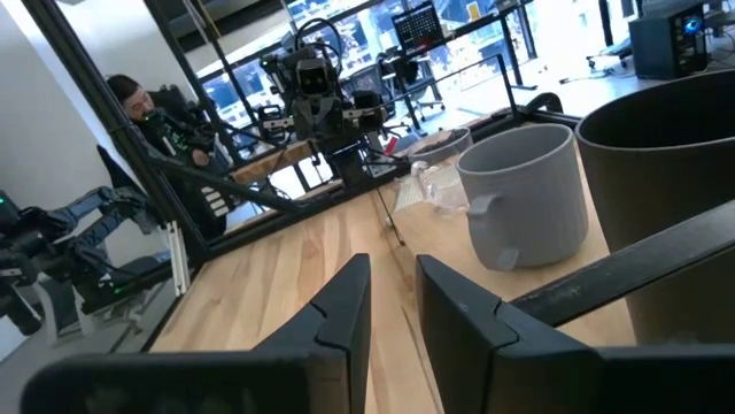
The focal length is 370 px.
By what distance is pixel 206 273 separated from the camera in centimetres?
73.0

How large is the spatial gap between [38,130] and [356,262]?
4.43 metres

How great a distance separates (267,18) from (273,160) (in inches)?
144.74

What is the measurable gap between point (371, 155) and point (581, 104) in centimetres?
334.5

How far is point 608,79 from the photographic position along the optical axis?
366.2 centimetres

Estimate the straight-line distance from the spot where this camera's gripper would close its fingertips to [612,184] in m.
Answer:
0.10

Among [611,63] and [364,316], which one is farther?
[611,63]

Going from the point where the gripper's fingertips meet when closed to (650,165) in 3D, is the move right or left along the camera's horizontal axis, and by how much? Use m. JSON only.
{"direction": "right", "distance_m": 0.093}

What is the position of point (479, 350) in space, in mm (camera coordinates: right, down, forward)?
(20, 26, 66)

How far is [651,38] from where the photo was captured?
3.04m

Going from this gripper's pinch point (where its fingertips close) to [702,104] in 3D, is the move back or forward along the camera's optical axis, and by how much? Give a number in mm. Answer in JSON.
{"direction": "forward", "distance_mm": 55}

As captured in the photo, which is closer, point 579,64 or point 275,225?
point 275,225

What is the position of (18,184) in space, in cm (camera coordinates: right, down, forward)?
(-321.6, -19.8, 341.9)

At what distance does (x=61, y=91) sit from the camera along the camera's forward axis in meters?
3.28

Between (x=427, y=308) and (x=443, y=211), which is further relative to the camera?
(x=443, y=211)

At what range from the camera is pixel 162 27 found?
3.77m

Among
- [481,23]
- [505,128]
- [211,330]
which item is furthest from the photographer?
[481,23]

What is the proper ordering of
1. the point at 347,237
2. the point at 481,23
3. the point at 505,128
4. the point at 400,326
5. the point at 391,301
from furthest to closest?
the point at 481,23
the point at 505,128
the point at 347,237
the point at 391,301
the point at 400,326

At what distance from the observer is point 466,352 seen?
0.235 ft

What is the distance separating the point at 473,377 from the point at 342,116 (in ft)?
1.76

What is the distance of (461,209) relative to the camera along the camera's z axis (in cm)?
42.5

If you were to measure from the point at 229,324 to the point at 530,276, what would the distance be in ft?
1.29

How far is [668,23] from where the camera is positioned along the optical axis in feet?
9.27

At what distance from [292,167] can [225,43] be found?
3706 mm

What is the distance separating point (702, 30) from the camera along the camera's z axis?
283.9 cm

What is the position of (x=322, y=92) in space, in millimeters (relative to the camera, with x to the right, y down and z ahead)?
(-67, -173, 569)

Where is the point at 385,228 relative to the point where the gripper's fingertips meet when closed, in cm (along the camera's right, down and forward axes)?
(1.9, 1.6, 46.8)
